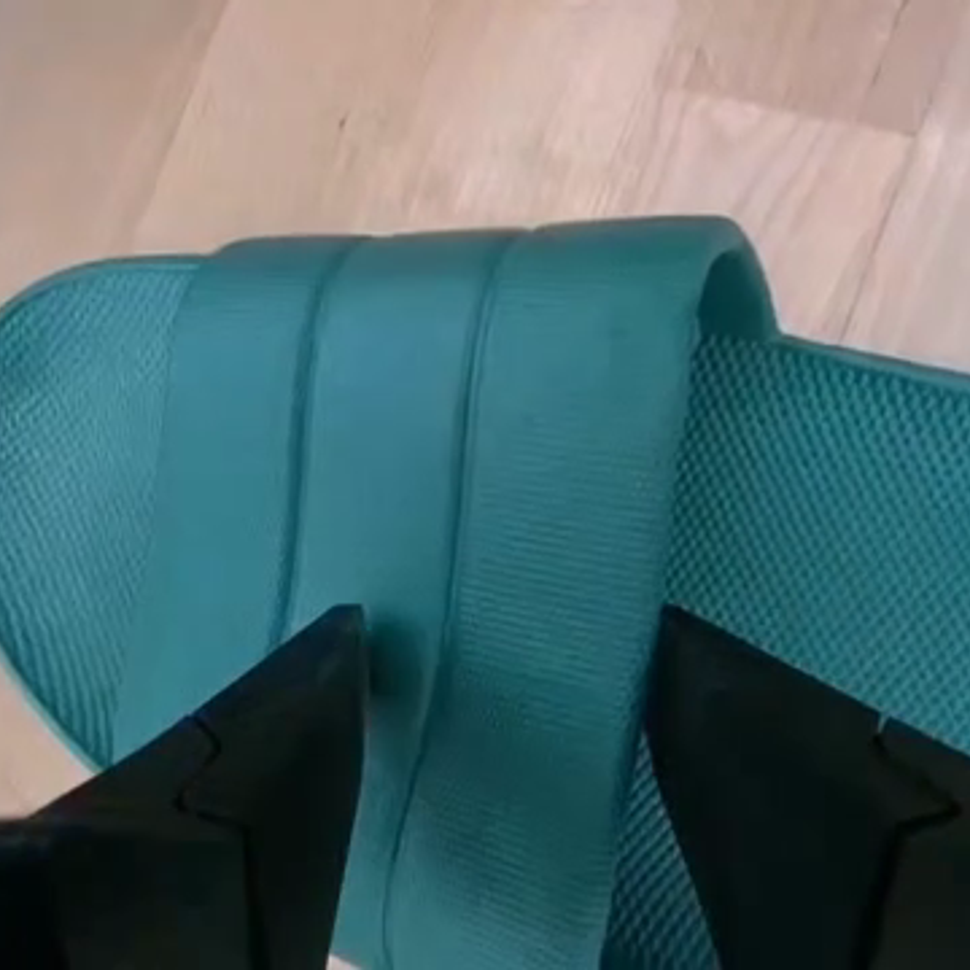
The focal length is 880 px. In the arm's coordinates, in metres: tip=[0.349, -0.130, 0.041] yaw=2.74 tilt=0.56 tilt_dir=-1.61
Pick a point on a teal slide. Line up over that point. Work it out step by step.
Teal slide: pixel (486, 432)
Going straight down, the gripper lands at: (482, 645)
Error right in the picture ≈ 0.003 m
Error up in the picture ≈ 0.024 m
Picture right, in the arm's axes = (cos(yaw), sin(yaw)) = (cos(2.74), sin(2.74)) = (-0.920, 0.391)
Picture up, in the arm's axes = (-sin(yaw), cos(yaw)) = (-0.391, -0.920)
Move = error right × picture right + error up × picture up = 0.003 × (-0.920, 0.391) + 0.024 × (-0.391, -0.920) = (-0.012, -0.021) m
Goal = tip + move = (0.349, -0.130) + (-0.012, -0.021) = (0.337, -0.151) m
Length of the move = √((-0.012)² + (-0.021)²) = 0.024 m
Already lined up (within 0.02 m)? 0.024 ≥ 0.02, so no
